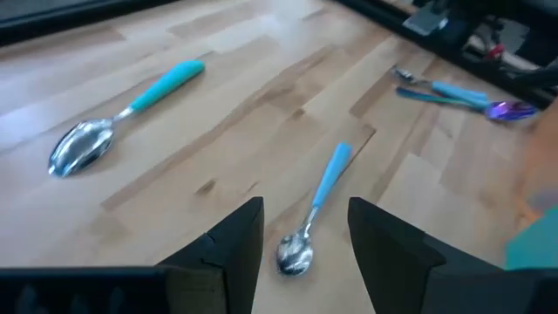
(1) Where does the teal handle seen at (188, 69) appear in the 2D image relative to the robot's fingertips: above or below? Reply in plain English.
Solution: In the 2D image, the teal handle seen at (188, 69) is above the robot's fingertips.
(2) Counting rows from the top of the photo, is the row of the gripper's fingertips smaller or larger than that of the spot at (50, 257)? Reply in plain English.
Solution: The row number is smaller for the gripper's fingertips.
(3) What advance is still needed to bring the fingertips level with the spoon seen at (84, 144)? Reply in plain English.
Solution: Moving straight along its axis, the tool tip reaches the level of the spoon seen at (84, 144) after 12.8 centimetres.
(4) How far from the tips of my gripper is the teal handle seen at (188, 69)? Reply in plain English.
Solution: The separation between the fingertips and the teal handle seen at (188, 69) measures 26.9 centimetres.
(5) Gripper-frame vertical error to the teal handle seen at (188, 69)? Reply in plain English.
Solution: For the arm to point straight at the teal handle seen at (188, 69), its up/down shift in the gripper frame is 4.3 centimetres up.
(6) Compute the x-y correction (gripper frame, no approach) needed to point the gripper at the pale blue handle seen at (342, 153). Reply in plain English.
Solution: The alignment correction needed for the pale blue handle seen at (342, 153) in gripper coordinates is 5.4 centimetres right and 4.2 centimetres down.
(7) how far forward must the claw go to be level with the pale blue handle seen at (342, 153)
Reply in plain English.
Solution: Depth-wise, along the approach, the pale blue handle seen at (342, 153) lies in front of the fingers by 19.0 centimetres.
